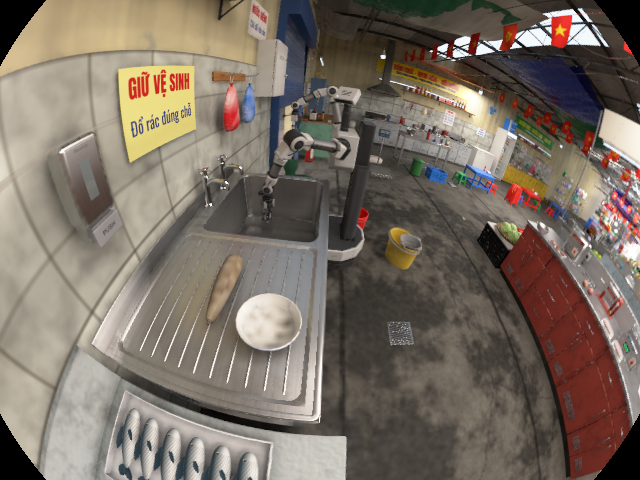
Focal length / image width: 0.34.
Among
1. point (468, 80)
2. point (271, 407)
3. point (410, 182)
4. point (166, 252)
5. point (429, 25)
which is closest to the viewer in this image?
point (271, 407)

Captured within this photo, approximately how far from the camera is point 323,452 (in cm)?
35.6

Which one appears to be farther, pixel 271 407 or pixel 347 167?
pixel 347 167

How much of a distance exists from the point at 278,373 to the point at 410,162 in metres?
5.839

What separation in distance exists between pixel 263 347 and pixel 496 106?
943.6cm

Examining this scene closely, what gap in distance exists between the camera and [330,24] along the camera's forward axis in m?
2.886

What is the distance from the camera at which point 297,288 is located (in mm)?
647

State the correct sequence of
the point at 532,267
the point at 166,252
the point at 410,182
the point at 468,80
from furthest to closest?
the point at 468,80 → the point at 410,182 → the point at 532,267 → the point at 166,252

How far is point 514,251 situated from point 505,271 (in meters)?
0.276

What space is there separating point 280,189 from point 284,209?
140mm

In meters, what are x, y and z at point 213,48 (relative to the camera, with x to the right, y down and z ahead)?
(-0.494, -0.888, 0.654)

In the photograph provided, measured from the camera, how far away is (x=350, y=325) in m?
1.528

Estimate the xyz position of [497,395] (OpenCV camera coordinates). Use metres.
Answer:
(1.395, 1.222, 1.002)

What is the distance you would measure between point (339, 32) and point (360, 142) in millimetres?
4093

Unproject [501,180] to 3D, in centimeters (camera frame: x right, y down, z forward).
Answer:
(706.7, -231.7, 627.1)

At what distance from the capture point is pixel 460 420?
91.3 cm

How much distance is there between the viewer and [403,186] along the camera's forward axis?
3.736 metres

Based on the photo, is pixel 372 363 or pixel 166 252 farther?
pixel 372 363

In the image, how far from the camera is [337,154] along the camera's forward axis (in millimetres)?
1220

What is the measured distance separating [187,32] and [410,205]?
332.3 centimetres

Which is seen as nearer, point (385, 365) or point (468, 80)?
point (385, 365)

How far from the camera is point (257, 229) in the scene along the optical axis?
4.253 feet

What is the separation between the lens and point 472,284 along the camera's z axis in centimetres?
195.7
